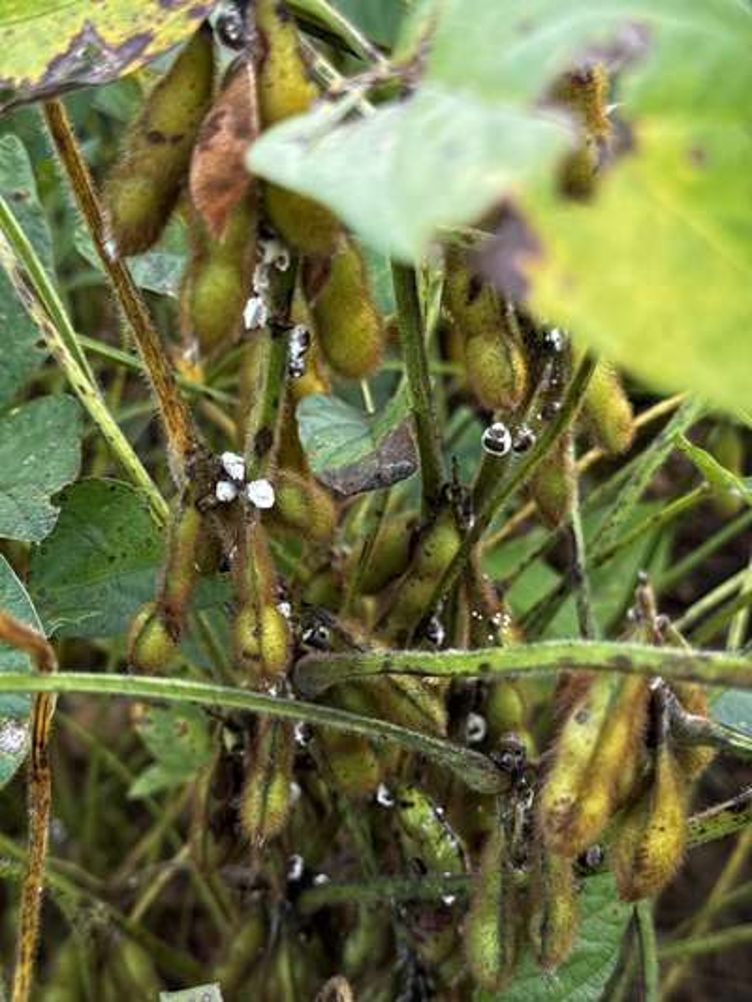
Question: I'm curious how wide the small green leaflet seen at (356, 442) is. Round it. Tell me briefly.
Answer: 0.03 metres wide.

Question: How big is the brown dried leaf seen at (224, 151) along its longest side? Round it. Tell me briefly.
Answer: About 0.03 metres.

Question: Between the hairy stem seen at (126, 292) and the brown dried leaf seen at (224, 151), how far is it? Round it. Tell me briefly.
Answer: About 0.12 metres apart.

